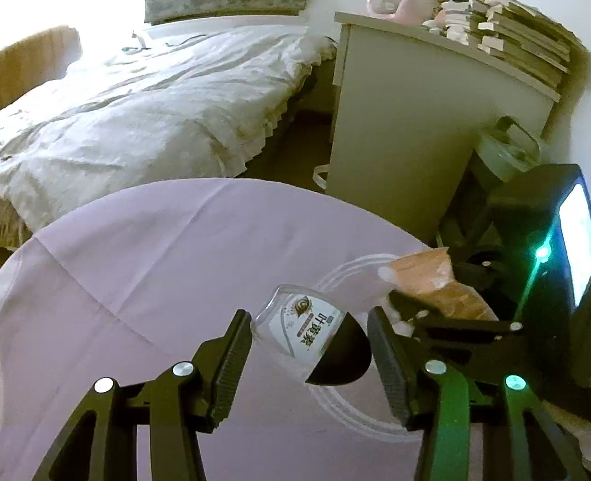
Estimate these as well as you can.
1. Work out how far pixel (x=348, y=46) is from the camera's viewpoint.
0.497 metres.
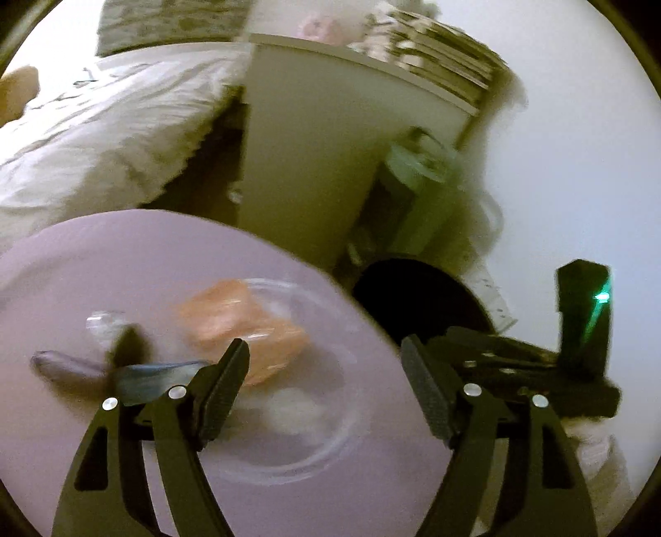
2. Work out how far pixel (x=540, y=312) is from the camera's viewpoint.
0.380 metres.
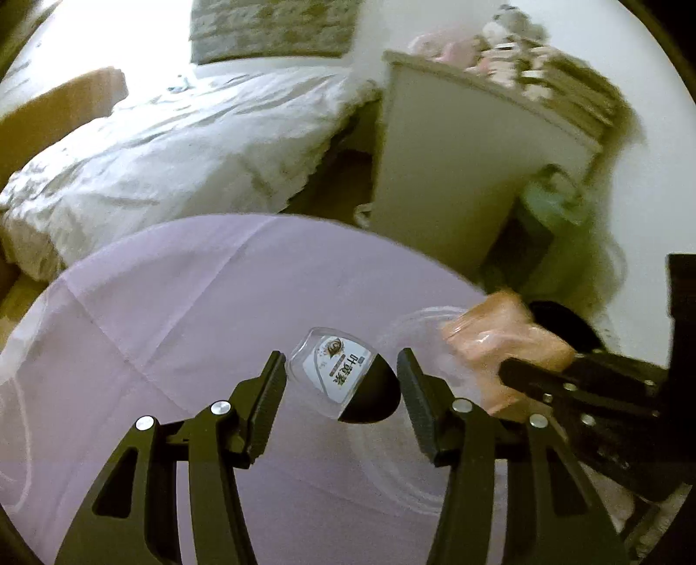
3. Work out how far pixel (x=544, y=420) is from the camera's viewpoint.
0.061 metres.
